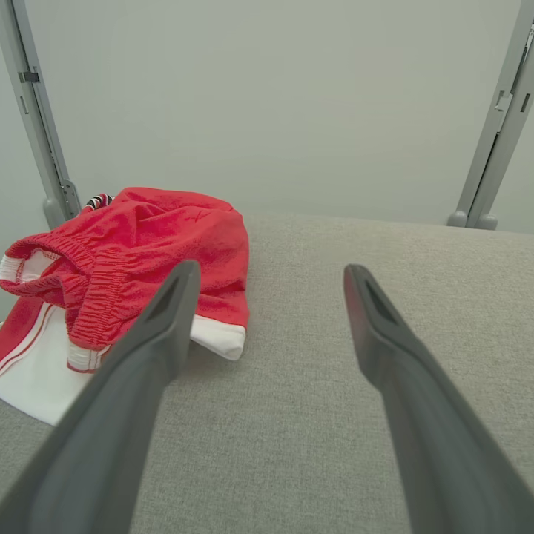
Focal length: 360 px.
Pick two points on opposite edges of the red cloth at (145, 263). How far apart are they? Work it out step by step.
Real span ~ 20.3 cm
Opposite edges: (1, 287), (247, 247)
Apparent span = sqrt((247 - 1)**2 + (287 - 247)**2) = 249 px
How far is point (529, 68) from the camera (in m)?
0.657
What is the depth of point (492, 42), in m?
0.646
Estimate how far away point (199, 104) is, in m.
0.783
